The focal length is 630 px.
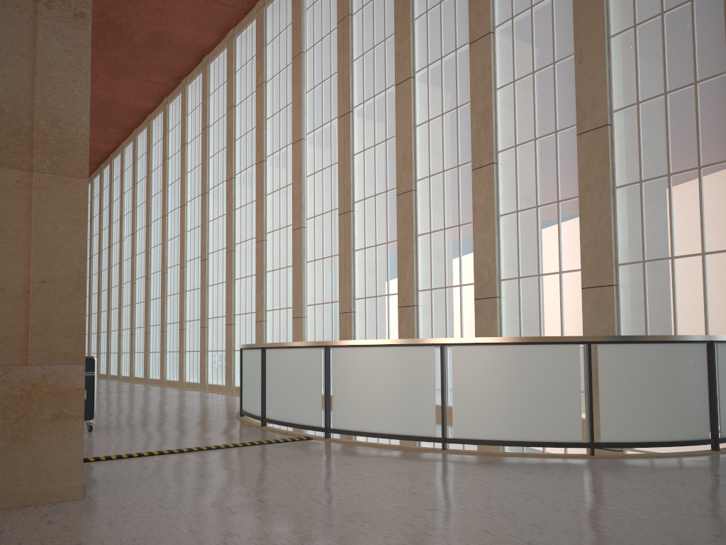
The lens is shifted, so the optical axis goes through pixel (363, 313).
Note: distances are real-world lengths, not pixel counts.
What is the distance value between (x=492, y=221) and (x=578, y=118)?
327cm

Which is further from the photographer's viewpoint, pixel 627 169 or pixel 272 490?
pixel 627 169

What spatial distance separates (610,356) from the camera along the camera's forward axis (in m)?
9.26

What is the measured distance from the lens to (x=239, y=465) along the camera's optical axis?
345 inches

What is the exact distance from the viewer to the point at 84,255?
22.8ft

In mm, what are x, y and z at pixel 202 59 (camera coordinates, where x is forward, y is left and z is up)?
(33677, 8620, 13644)

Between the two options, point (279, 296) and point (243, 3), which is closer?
point (279, 296)

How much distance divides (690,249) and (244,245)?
20.6m

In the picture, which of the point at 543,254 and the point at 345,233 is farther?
the point at 345,233

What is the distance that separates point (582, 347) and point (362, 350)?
6.00m

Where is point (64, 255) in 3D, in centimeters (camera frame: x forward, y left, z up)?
(684, 325, 64)

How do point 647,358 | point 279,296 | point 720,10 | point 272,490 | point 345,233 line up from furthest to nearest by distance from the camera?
point 279,296 > point 345,233 > point 720,10 > point 647,358 > point 272,490

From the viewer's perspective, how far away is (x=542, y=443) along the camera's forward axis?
9290 mm

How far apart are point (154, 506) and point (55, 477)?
1172mm

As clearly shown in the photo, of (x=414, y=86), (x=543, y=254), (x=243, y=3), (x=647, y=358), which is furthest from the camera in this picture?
(x=243, y=3)

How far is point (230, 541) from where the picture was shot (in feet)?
17.1

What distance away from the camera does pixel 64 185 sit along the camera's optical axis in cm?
688

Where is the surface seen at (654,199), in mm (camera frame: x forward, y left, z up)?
(12860, -5980, 2347)

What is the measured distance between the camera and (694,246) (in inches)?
479

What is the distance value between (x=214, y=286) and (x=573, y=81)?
2163 centimetres

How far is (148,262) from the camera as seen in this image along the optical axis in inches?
1597

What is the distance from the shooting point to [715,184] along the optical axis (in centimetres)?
1189

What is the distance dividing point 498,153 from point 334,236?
26.0ft
